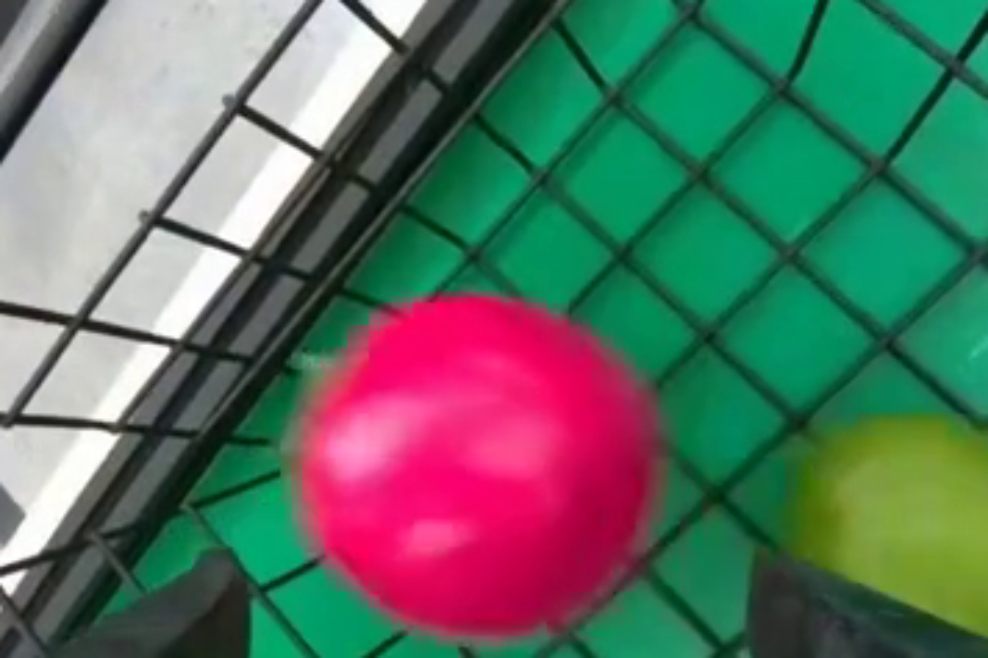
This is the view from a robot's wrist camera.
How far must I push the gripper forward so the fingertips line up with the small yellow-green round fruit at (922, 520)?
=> Approximately 1.7 inches
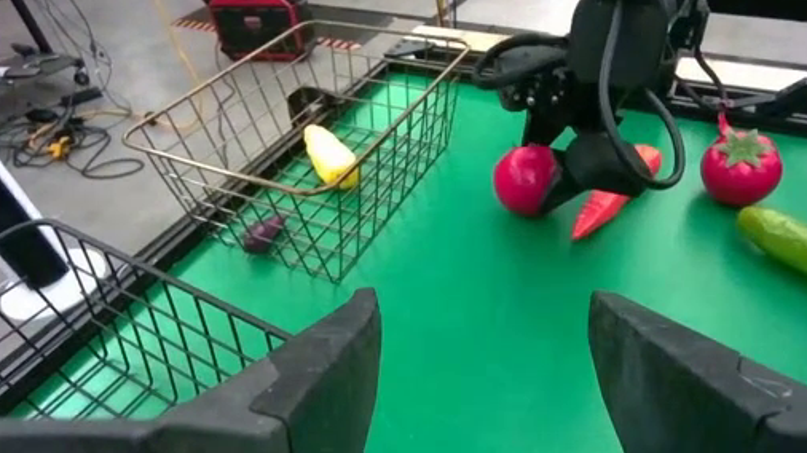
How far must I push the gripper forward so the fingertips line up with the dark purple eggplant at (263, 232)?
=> Approximately 14.5 inches
